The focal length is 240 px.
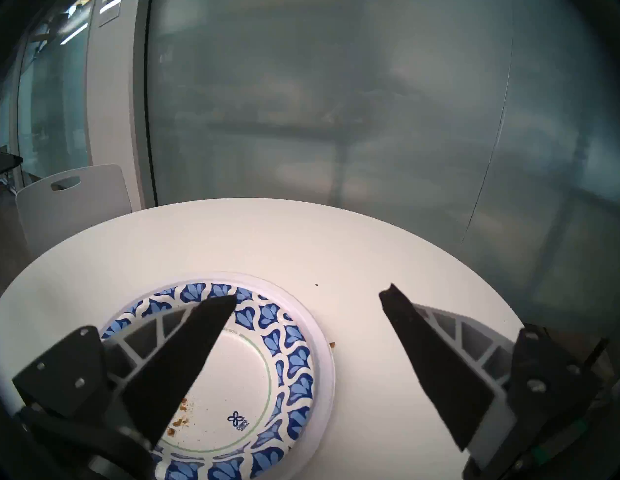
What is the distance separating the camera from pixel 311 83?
2.314 ft

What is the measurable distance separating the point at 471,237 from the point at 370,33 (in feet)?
2.238

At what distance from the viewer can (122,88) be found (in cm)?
87.4

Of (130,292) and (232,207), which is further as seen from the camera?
(232,207)

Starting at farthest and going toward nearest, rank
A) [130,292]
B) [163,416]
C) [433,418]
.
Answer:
[130,292], [433,418], [163,416]

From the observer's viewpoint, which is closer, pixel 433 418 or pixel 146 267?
pixel 433 418

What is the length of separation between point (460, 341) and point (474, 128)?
0.748 m

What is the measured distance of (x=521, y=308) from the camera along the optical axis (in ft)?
2.418

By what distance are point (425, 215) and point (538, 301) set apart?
20.84 inches

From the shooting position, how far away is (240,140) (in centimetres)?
87.4

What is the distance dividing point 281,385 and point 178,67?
1.153 metres

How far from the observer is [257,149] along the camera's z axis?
865 mm

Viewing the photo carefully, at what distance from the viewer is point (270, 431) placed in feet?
0.529

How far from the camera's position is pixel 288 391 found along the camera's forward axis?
7.62 inches

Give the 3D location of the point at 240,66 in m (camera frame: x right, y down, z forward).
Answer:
(-0.240, -0.603, 0.754)

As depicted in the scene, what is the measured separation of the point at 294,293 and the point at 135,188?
1.142 meters

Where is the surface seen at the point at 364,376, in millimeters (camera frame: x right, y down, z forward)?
(61, 153, 255)

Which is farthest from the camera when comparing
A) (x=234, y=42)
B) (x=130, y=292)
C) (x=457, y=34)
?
(x=234, y=42)

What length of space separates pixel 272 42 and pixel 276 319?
33.50 inches

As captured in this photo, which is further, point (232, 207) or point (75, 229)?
point (75, 229)

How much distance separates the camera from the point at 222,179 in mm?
975

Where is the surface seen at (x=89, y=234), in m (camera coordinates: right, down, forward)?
(-0.491, -0.011, 0.458)

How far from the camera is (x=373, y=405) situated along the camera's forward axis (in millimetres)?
226
